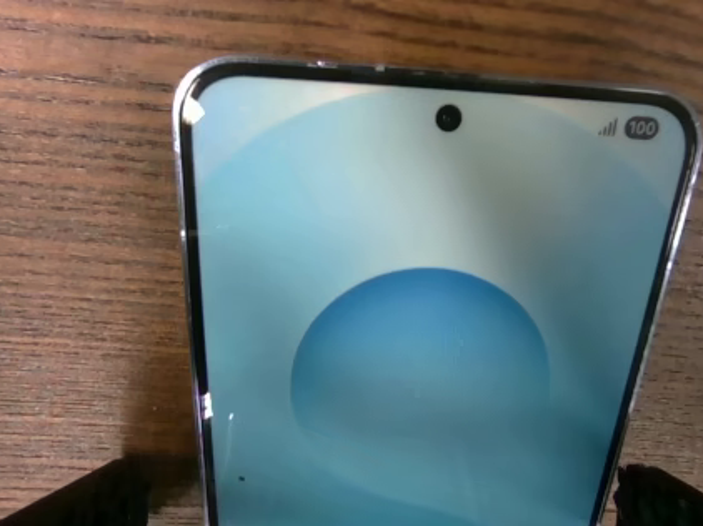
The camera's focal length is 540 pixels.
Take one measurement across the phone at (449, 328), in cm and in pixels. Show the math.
Real size ≈ 7.5 cm
Edge pixels: (190, 328), (650, 328)
Apparent size = 650 - 190 = 460 px
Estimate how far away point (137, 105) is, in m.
0.075
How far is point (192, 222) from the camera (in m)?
0.078
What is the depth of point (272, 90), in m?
0.073
